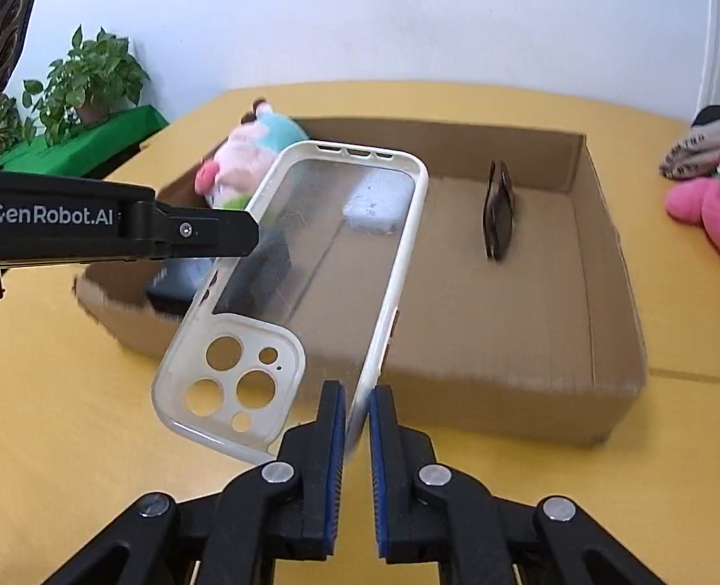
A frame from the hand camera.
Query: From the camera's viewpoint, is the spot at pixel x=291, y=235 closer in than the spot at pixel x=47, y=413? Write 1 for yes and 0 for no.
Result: 1
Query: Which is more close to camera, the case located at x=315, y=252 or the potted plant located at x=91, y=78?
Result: That's the case.
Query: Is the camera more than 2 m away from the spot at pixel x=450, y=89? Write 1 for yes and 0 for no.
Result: 0
